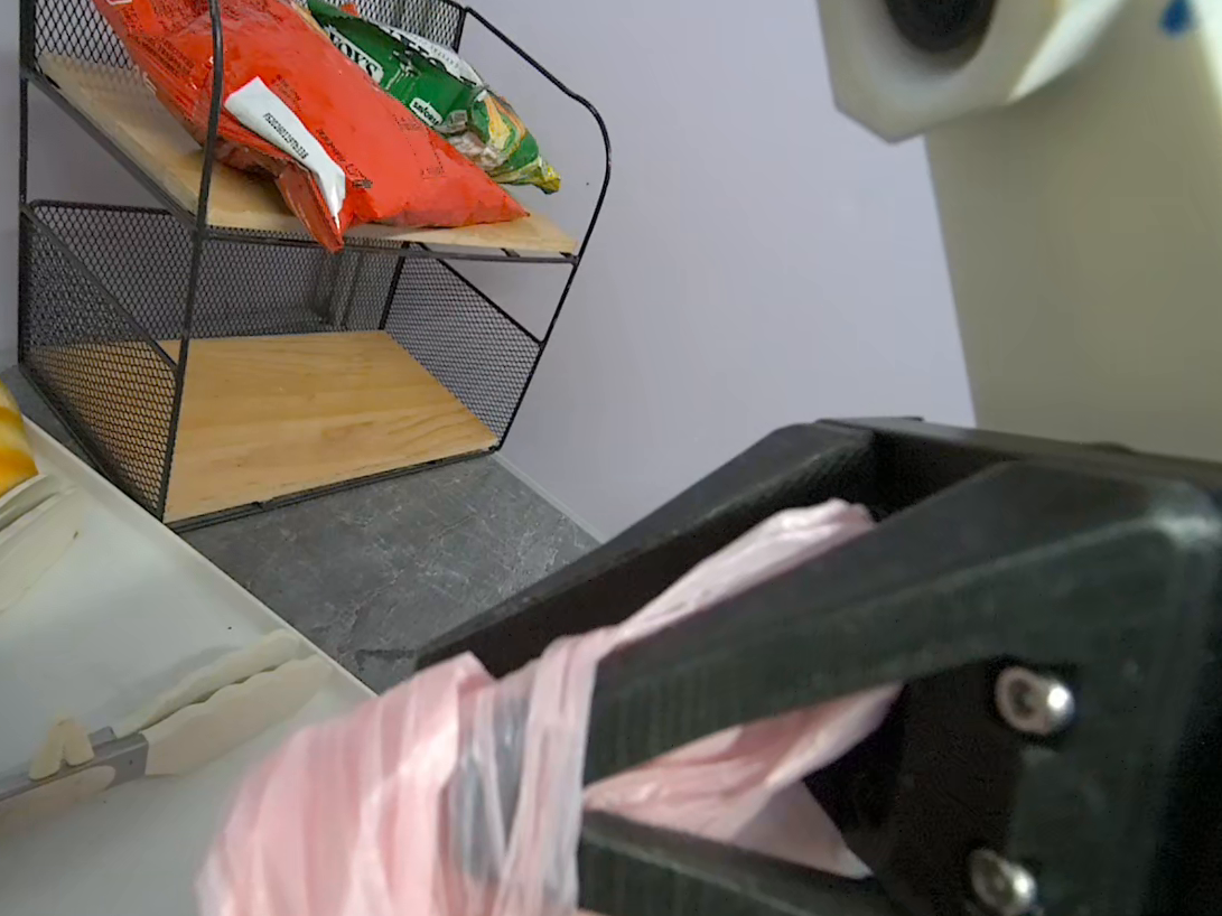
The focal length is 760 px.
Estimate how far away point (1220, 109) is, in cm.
7.6
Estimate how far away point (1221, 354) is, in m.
0.089
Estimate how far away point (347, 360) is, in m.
0.603
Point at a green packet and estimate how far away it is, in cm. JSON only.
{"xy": [414, 66], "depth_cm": 43.8}
